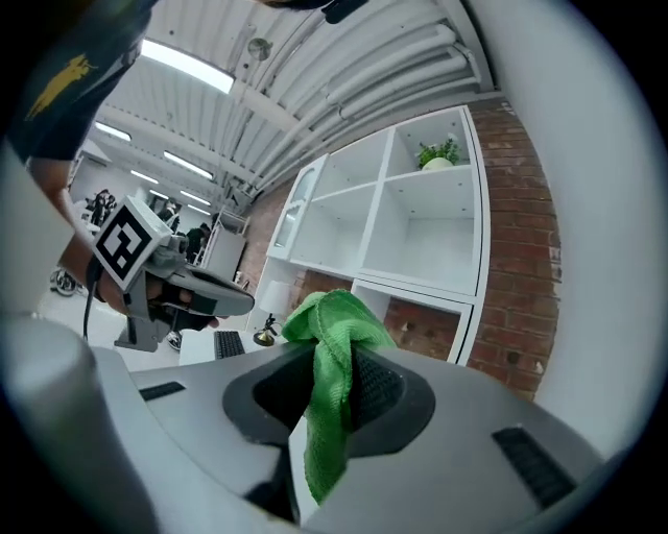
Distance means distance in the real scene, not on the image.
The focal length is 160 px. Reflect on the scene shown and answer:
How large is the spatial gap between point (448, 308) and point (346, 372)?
26.8 centimetres

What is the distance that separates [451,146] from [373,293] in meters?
0.529

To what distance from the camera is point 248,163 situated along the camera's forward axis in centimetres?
252.4

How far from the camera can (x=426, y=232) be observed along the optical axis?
0.562 metres

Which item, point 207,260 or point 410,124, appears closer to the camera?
point 410,124

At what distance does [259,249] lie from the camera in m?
2.063

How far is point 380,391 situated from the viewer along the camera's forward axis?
0.063m

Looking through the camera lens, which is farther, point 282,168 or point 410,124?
point 282,168

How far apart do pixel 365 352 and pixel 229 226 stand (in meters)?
3.959

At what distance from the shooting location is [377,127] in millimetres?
1084

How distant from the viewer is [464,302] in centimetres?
23.5

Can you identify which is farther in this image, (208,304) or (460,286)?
(460,286)

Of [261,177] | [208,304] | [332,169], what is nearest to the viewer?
[208,304]

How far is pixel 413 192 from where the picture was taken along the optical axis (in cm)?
45.6

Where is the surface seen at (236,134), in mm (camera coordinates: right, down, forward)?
(-1529, -2038, 1816)

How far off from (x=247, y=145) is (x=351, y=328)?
312.7 cm

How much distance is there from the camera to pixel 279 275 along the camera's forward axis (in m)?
0.983

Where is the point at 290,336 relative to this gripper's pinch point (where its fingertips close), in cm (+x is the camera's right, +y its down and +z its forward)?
(-2.5, 0.0, 0.1)

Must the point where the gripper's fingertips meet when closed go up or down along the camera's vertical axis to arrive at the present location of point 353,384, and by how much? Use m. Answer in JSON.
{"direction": "down", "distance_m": 0.023}

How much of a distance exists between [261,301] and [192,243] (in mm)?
4115

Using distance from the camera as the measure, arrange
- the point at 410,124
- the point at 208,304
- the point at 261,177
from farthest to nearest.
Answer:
the point at 261,177, the point at 410,124, the point at 208,304

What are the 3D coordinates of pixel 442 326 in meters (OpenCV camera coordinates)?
(0.383, 0.225, 0.473)

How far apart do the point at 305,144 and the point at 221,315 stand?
1.828 metres

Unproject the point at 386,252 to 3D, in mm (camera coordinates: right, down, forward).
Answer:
(176, -36, 511)

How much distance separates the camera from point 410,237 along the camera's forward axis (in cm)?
60.2

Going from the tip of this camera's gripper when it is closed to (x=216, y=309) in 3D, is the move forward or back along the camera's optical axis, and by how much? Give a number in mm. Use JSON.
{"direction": "forward", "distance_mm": 52}

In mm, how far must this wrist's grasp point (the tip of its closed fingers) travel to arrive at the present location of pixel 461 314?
273
